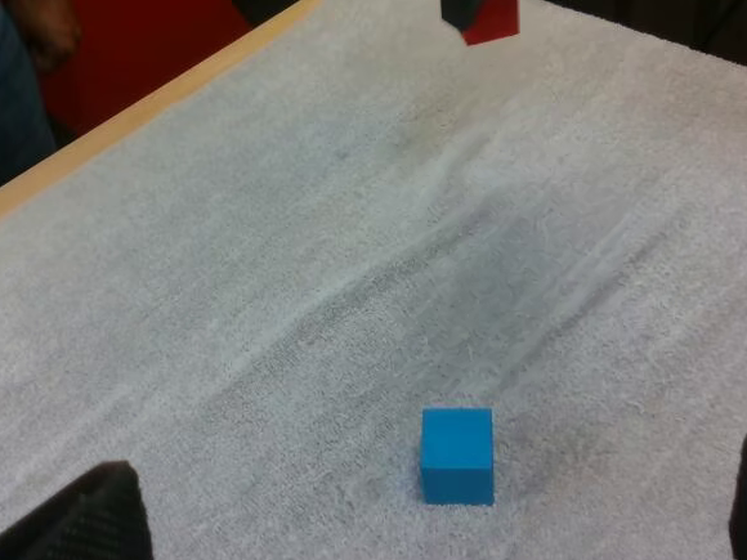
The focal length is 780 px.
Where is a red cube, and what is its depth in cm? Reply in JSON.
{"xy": [492, 10], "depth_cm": 52.0}
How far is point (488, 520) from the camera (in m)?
0.439
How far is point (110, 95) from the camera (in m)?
1.084
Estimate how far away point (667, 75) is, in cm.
68.6
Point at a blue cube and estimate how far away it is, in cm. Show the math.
Pixel: (456, 455)
Endpoints: (457, 407), (457, 504)
Apparent size = 504 - 407 = 97 px
Physical size ≈ 5.4 cm
Distance from the camera = focal length · physical size / apparent size = 780 · 5.4 / 97 = 43.4 cm
